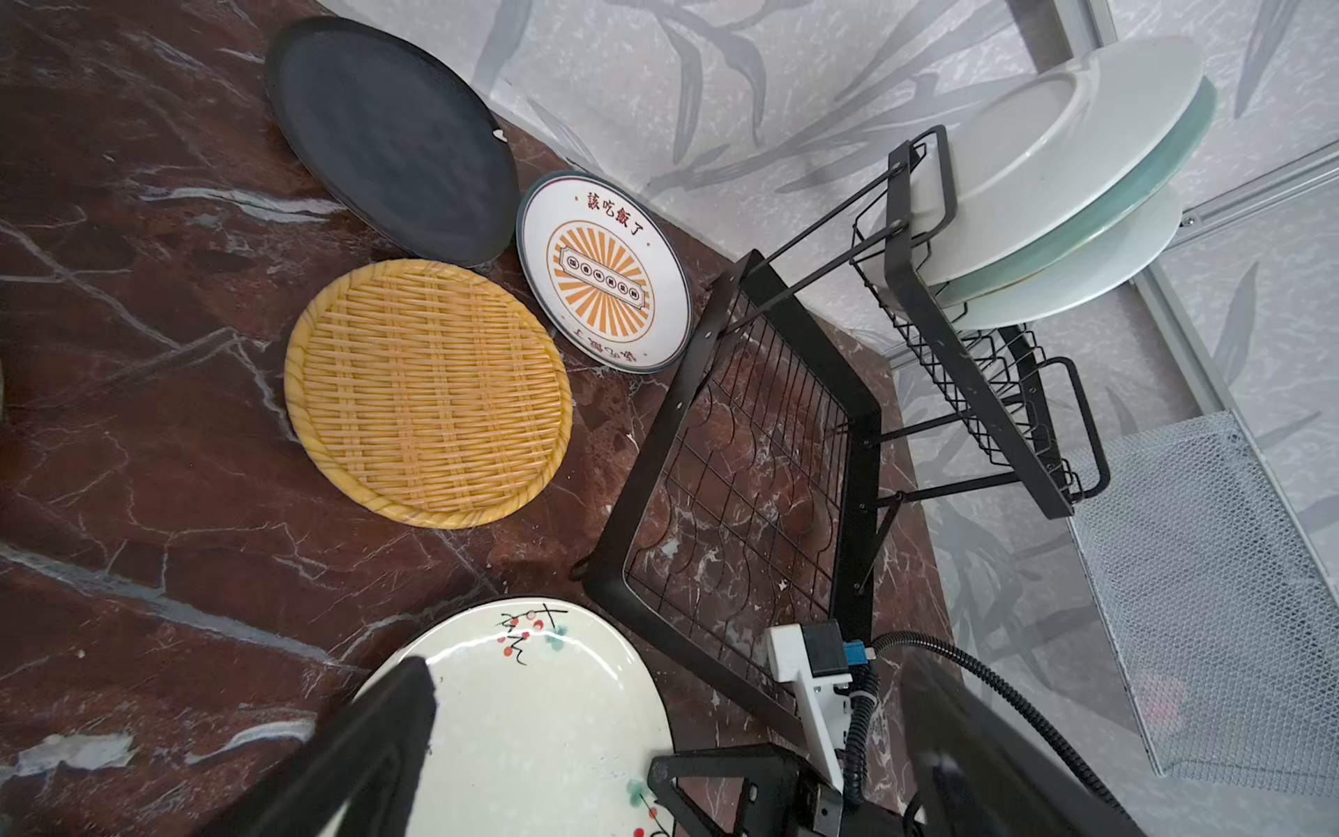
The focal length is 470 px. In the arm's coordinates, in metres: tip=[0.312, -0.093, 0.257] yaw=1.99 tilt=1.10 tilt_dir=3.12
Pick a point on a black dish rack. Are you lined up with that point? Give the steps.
Black dish rack: at (663, 434)
Spot straight below the gripper: (378, 681)
Offset right in the image ≈ 0.153 m
Offset up in the image ≈ 0.162 m
Image right, in the arm's axes = (cos(yaw), sin(yaw)) = (cos(1.99), sin(1.99)) = (-0.407, 0.913)
Image up, in the arm's axes = (-sin(yaw), cos(yaw)) = (-0.913, -0.407)
Move = offset right · image right + offset up · image up = 0.153 · (-0.407, 0.913) + 0.162 · (-0.913, -0.407) = (-0.210, 0.074) m
Target = tip + move = (0.312, -0.093) + (-0.210, 0.074) = (0.102, -0.019) m
Distance to move = √((-0.210)² + 0.074²) = 0.223 m
Lined up (within 0.02 m)? 0.223 ≥ 0.02, so no
